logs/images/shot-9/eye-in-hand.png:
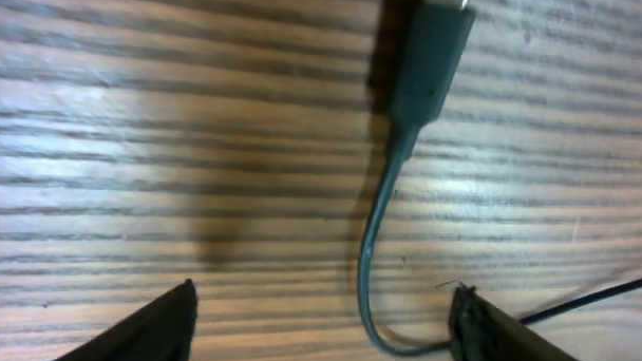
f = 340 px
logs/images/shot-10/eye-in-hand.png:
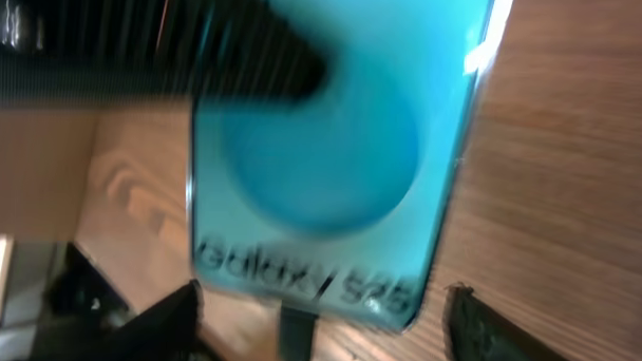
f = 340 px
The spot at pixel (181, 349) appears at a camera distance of 8 cm.
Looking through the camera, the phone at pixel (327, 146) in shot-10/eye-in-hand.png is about 8 cm away.
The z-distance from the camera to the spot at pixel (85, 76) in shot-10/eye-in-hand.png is 7 cm.
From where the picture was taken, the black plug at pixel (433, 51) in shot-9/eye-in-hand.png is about 7 cm away.
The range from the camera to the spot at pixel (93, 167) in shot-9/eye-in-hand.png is 8 cm.
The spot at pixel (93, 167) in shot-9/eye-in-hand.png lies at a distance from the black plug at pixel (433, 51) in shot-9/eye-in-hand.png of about 8 cm.
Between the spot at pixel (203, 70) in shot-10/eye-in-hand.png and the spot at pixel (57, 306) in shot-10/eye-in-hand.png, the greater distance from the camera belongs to the spot at pixel (57, 306) in shot-10/eye-in-hand.png.
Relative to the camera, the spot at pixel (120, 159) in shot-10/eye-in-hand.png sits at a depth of 64 cm.
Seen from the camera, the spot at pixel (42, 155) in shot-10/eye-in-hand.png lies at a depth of 67 cm.
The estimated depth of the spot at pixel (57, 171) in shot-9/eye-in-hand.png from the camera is 8 cm.
